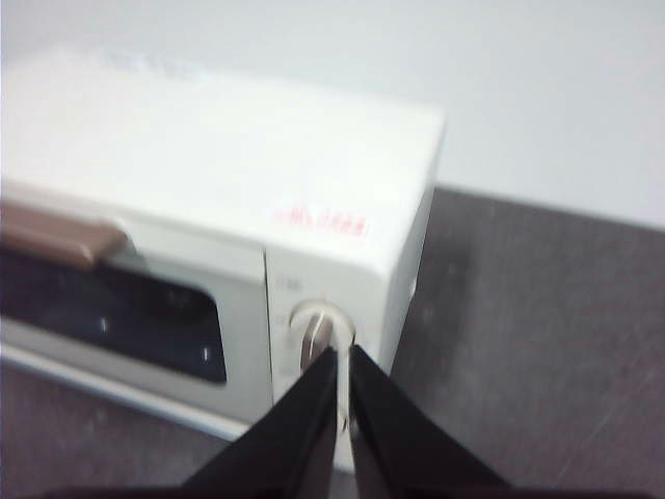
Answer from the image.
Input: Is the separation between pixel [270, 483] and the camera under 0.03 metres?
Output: nope
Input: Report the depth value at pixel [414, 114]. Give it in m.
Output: 0.369 metres
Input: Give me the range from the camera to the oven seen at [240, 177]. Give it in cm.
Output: 27.6 centimetres
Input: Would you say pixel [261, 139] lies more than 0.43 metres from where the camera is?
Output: nope
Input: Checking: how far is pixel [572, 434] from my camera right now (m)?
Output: 0.386 metres
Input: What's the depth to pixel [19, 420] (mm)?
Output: 369 millimetres
